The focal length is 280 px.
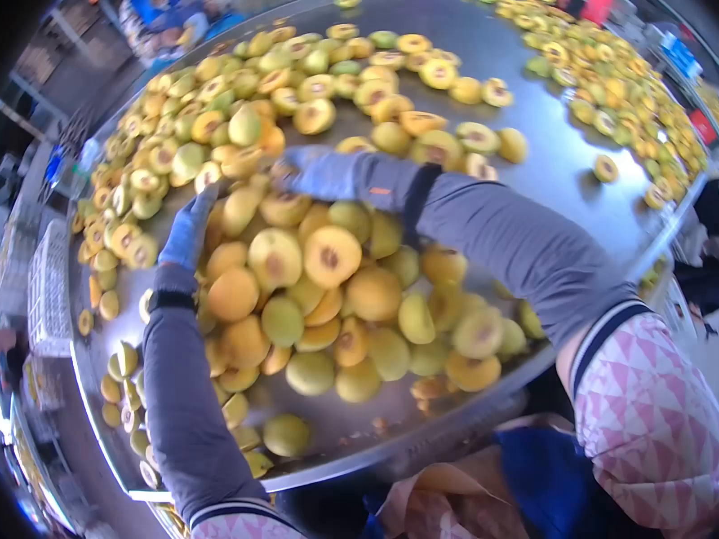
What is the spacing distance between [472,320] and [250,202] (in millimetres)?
311

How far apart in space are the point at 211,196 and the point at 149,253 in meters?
0.26

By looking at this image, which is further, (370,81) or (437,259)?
(370,81)

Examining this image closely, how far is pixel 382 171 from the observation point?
279 millimetres

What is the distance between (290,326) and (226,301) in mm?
82

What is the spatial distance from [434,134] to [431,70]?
0.19 metres

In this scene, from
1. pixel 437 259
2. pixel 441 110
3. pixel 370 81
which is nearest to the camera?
pixel 437 259

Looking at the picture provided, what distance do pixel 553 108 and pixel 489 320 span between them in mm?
526

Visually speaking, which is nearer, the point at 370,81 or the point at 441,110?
the point at 370,81

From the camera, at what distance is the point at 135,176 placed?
396mm

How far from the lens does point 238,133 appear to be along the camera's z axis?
38.9 centimetres

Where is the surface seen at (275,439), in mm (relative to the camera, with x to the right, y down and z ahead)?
(-122, 238, 323)

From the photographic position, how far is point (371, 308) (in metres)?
0.32

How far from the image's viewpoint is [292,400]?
471mm

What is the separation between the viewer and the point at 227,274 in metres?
0.29

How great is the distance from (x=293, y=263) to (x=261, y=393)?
10.86 inches

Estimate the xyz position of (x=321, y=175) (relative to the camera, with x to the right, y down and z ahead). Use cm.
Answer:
(-4.4, -10.9, 30.8)

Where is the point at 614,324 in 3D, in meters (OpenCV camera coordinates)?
(0.172, 0.037, 0.124)

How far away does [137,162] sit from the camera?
39.0 centimetres

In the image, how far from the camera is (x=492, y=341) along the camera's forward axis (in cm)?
30.0

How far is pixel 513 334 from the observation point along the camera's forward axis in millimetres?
309

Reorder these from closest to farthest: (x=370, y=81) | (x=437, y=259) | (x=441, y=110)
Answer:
1. (x=437, y=259)
2. (x=370, y=81)
3. (x=441, y=110)
